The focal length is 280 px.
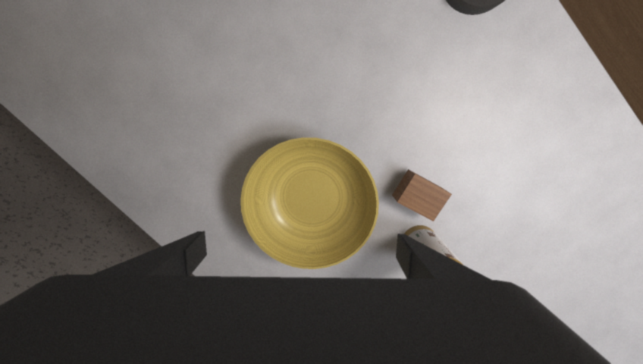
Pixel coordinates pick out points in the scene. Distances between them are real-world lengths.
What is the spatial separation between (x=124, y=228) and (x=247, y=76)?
47.7cm

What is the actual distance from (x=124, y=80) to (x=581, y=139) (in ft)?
2.012

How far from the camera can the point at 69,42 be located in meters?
0.365

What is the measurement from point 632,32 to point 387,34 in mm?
1216

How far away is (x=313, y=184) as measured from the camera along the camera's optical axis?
1.303ft

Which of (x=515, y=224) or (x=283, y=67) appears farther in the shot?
(x=515, y=224)

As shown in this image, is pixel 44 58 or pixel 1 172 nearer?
pixel 44 58

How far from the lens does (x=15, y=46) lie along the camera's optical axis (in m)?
0.368

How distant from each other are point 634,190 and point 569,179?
92mm

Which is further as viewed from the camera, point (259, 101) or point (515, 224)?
point (515, 224)

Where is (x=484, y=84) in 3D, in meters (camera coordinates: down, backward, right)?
(-0.126, -0.364, 0.211)

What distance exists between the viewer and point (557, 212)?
15.81 inches

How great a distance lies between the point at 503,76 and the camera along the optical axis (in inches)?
14.21

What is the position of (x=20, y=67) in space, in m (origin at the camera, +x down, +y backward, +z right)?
(-0.152, -0.374, -0.398)

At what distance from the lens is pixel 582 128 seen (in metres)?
0.374

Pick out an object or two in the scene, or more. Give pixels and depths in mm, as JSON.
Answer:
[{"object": "bowl", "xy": [309, 203], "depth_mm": 404}, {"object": "block", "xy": [421, 195], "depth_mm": 367}]

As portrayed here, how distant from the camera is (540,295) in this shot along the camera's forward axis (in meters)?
0.433

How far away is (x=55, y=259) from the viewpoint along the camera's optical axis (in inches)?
18.41
